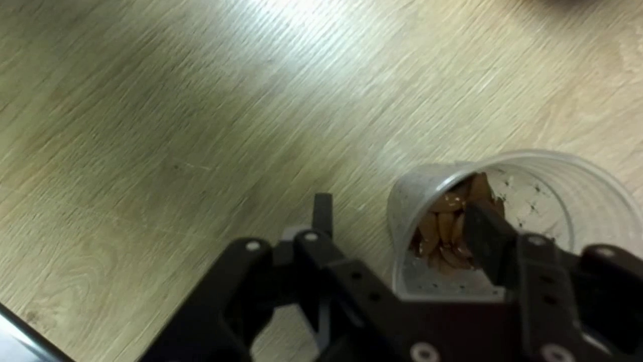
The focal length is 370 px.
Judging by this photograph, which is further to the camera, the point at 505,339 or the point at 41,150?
the point at 41,150

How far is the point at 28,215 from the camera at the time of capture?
25.6 centimetres

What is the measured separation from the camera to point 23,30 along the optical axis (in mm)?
239

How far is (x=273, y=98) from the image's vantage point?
24.7 cm

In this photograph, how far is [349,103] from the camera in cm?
24.8

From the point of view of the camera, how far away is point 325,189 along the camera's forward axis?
0.255 m

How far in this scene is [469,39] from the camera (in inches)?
9.56

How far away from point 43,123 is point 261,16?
16.3 cm

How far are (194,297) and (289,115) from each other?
173 mm

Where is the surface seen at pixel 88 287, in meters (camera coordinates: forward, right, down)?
(0.264, -0.169, 0.076)

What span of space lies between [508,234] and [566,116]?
0.169 meters

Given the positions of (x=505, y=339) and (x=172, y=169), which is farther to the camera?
(x=172, y=169)

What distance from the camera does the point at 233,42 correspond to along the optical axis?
0.791 feet

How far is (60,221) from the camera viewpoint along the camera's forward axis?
25.7 cm

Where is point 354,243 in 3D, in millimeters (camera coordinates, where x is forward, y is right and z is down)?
(261, 21, 44)

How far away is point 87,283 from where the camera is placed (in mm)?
263

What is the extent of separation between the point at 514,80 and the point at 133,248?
28.6 centimetres

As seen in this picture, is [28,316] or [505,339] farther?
[28,316]

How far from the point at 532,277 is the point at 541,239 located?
0.033 meters

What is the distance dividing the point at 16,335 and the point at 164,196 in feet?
0.476

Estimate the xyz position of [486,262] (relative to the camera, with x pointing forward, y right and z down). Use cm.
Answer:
(14.3, 6.2, 3.1)
